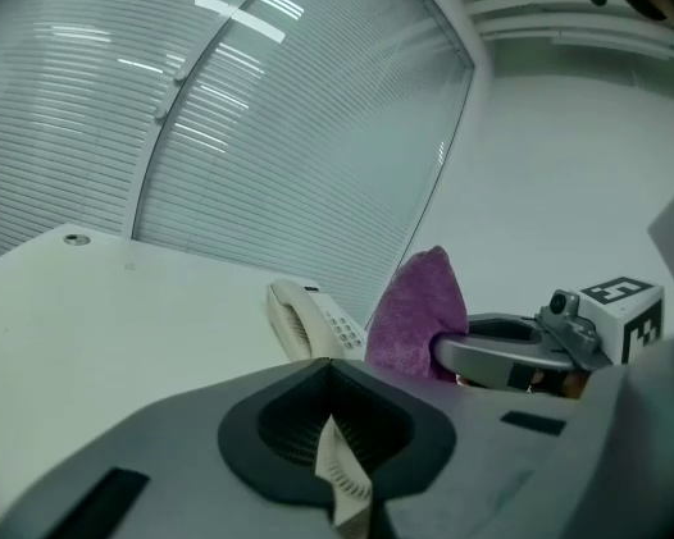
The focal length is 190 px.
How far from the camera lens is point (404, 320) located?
134mm

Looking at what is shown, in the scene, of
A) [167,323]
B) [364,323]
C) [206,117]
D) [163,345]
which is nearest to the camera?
[163,345]

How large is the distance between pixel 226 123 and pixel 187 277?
42.1cm

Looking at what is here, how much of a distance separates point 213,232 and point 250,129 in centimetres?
32.0

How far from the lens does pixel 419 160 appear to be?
825 mm

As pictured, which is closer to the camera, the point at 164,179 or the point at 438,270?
the point at 438,270

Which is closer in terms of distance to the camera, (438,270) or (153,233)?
(438,270)

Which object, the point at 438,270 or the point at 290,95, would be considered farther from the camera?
the point at 290,95

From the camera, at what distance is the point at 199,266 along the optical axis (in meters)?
0.437

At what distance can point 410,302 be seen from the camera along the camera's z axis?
13.5cm

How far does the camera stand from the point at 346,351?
1.058 feet

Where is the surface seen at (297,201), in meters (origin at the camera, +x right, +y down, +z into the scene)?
(-0.130, -0.228, 0.617)

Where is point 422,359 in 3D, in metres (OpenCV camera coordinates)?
(0.062, 0.065, 0.127)

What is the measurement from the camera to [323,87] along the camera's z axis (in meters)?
0.484

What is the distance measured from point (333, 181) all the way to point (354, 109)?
0.278 m

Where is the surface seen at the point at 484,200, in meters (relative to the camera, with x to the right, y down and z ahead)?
(0.744, -0.342, 0.807)

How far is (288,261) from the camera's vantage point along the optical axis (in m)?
0.693

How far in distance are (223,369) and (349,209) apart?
0.664m

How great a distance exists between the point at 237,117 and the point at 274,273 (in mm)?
507

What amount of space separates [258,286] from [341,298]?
1.604ft

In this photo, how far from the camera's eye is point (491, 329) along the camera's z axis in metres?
0.146

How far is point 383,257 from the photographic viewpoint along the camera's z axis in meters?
0.963

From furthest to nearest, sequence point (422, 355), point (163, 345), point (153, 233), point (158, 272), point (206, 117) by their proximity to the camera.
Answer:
1. point (153, 233)
2. point (206, 117)
3. point (158, 272)
4. point (163, 345)
5. point (422, 355)
